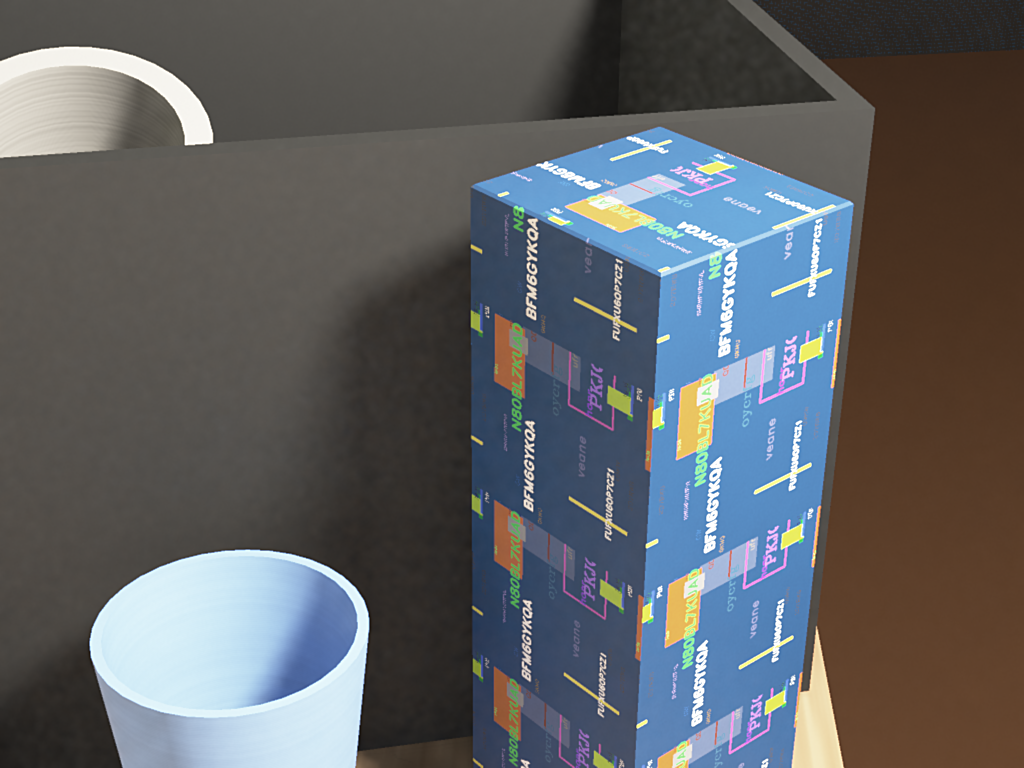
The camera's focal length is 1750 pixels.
Q: Depth reading at pixel column 307, row 665?
Options: 0.251 meters | 1.110 meters | 0.120 meters | 0.528 meters
A: 0.528 meters
Q: Depth reading at pixel column 875, row 159?
Options: 6.915 meters | 1.009 meters | 3.641 meters | 1.917 meters
A: 3.641 meters
Q: Depth reading at pixel column 20, row 246?
Options: 0.487 meters | 0.283 meters | 0.164 meters | 0.838 meters
A: 0.487 meters
Q: Depth reading at pixel column 149, row 516?
Options: 1.093 meters | 0.129 meters | 0.263 meters | 0.537 meters
A: 0.537 meters
Q: Depth reading at pixel column 849, row 565?
Options: 2.346 meters | 1.641 meters
A: 2.346 meters
Q: Depth reading at pixel column 879, row 405?
Options: 1.910 meters | 2.729 meters | 3.899 meters
A: 2.729 meters
Q: What depth does the camera see pixel column 670, row 121 at?
Options: 0.511 meters | 0.912 meters
A: 0.511 meters
